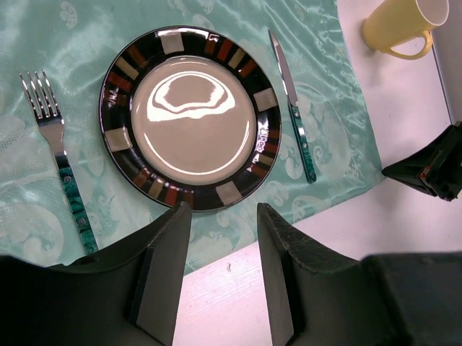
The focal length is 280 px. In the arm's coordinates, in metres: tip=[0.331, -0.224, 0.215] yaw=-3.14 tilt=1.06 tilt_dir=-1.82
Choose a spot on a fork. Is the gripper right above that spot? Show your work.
Fork: pixel (60, 162)
Going straight down, the gripper lands at: (160, 209)
Error right in the image ≈ -0.104 m
Error up in the image ≈ 0.049 m
Image right, in the arm's axes = (cos(yaw), sin(yaw)) = (cos(-3.14), sin(-3.14)) = (-1.000, -0.002)
Image up, in the arm's axes = (-sin(yaw), cos(yaw)) = (0.002, -1.000)
Move = error right · image right + error up · image up = -0.104 · (-1.000, -0.002) + 0.049 · (0.002, -1.000) = (0.104, -0.049) m
Target = tip + move = (0.331, -0.224) + (0.104, -0.049) = (0.435, -0.273) m
Length of the move = √(0.104² + (-0.049)²) = 0.115 m
Lined up (within 0.02 m)? 0.115 ≥ 0.02, so no
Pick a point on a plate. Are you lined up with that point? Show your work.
Plate: pixel (194, 114)
Going straight down, the gripper lands at: (160, 209)
Error right in the image ≈ 0.037 m
Error up in the image ≈ 0.117 m
Image right, in the arm's axes = (cos(yaw), sin(yaw)) = (cos(-3.14), sin(-3.14)) = (-1.000, -0.002)
Image up, in the arm's axes = (-sin(yaw), cos(yaw)) = (0.002, -1.000)
Move = error right · image right + error up · image up = 0.037 · (-1.000, -0.002) + 0.117 · (0.002, -1.000) = (-0.037, -0.117) m
Target = tip + move = (0.331, -0.224) + (-0.037, -0.117) = (0.294, -0.341) m
Length of the move = √((-0.037)² + (-0.117)²) = 0.123 m
Lined up (within 0.02 m)? 0.123 ≥ 0.02, so no
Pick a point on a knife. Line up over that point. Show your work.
Knife: pixel (291, 108)
Going straight down, the gripper lands at: (160, 209)
Error right in the image ≈ 0.185 m
Error up in the image ≈ 0.147 m
Image right, in the arm's axes = (cos(yaw), sin(yaw)) = (cos(-3.14), sin(-3.14)) = (-1.000, -0.002)
Image up, in the arm's axes = (-sin(yaw), cos(yaw)) = (0.002, -1.000)
Move = error right · image right + error up · image up = 0.185 · (-1.000, -0.002) + 0.147 · (0.002, -1.000) = (-0.185, -0.147) m
Target = tip + move = (0.331, -0.224) + (-0.185, -0.147) = (0.146, -0.371) m
Length of the move = √((-0.185)² + (-0.147)²) = 0.236 m
Lined up already (within 0.02 m)? 0.236 ≥ 0.02, so no
